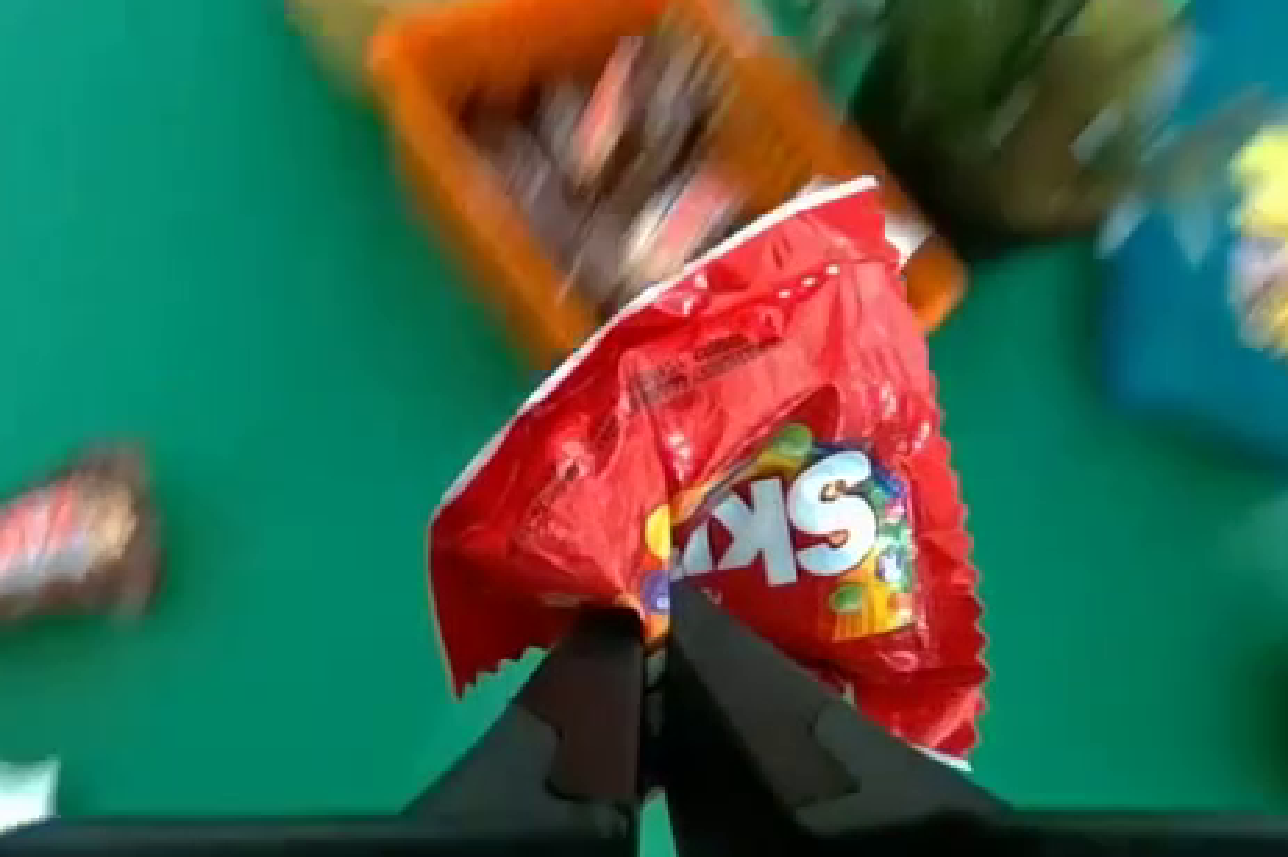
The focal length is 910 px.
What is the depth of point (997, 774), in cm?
29.1
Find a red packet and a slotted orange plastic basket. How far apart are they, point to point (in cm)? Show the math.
Red packet: pixel (721, 454), depth ≈ 9.6 cm
Slotted orange plastic basket: pixel (468, 51), depth ≈ 26.7 cm
Gap across the image ≈ 13.3 cm
Depth gap = 26.7 - 9.6 = 17.1 cm
Distance = √(gap across the image² + depth gap²) = √(13.3² + 17.1²) = 21.7 cm
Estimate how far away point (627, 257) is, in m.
0.25
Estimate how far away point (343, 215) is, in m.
0.29
